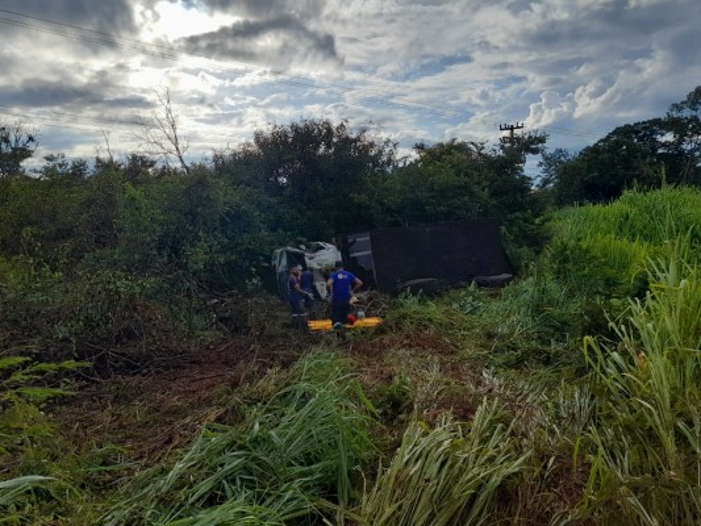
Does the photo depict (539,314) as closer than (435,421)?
No

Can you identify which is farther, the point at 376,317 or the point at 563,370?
the point at 376,317

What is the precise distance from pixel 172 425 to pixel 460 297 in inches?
259

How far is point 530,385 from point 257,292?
7.98 metres

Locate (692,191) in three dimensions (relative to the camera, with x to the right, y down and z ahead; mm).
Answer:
(6344, -1330, 12025)

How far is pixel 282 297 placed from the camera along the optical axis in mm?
12139

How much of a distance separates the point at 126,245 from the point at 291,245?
4.81 metres

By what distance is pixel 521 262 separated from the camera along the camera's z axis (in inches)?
537

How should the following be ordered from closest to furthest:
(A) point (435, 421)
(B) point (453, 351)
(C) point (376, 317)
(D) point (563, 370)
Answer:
1. (A) point (435, 421)
2. (D) point (563, 370)
3. (B) point (453, 351)
4. (C) point (376, 317)

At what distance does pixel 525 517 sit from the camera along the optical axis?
9.15 feet

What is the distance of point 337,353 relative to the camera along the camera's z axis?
18.8 ft

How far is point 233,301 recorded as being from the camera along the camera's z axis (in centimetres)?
1006

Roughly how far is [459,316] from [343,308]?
155 cm

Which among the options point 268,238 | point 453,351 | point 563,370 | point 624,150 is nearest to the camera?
point 563,370

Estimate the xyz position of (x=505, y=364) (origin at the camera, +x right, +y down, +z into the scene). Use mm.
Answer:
(1280, 840, 5376)

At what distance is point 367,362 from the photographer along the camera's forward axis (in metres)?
5.45

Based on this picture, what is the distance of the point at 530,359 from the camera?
5.38m

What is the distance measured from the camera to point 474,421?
333 cm

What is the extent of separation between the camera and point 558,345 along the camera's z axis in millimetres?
5829

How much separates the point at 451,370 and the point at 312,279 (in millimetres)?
5931

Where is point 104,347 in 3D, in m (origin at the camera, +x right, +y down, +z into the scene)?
(-2.48, 0.86, 6.66)

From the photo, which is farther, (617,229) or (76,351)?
(617,229)

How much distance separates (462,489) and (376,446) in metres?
0.71
